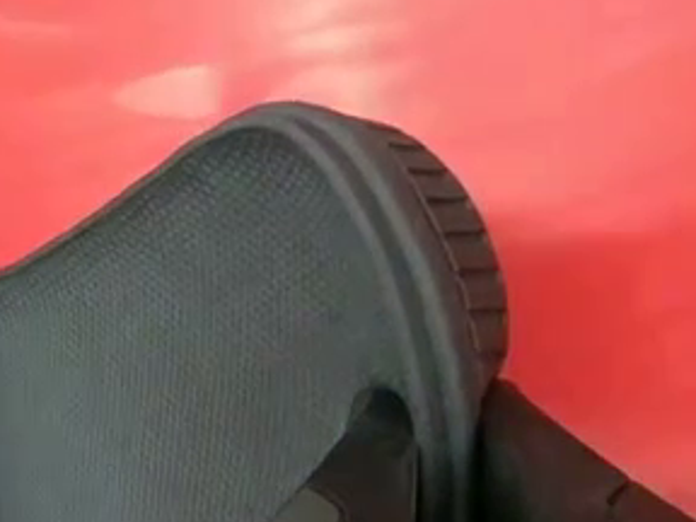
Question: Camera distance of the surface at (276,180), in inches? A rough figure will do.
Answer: ~5 in

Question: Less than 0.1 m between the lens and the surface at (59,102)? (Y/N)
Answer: N

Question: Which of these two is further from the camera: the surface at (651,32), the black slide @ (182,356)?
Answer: the surface at (651,32)

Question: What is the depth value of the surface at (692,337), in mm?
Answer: ~173 mm

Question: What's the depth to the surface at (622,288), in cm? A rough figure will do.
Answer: ~18 cm

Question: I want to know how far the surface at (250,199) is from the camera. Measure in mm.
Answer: ~132 mm

